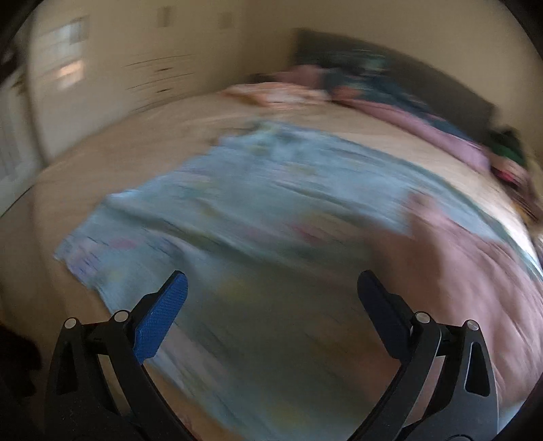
Of the two, the spot at pixel (x=199, y=169) and the spot at pixel (x=223, y=257), which one is farther back? Tell me briefly.
the spot at pixel (x=199, y=169)

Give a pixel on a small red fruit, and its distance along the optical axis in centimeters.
I can't see the small red fruit here.

Which one is closer up, the spot at pixel (x=348, y=247) or the light blue cartoon-print sheet at (x=255, y=204)? Tell me briefly.
Closer: the spot at pixel (x=348, y=247)

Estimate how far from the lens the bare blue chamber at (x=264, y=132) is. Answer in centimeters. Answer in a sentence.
I'd need a view that shows the bare blue chamber, and this one doesn't.

need distance the spot at pixel (x=157, y=199) to the spot at pixel (x=225, y=175)
Answer in centimeters. Tell me briefly.
I'd say 12.4 cm.

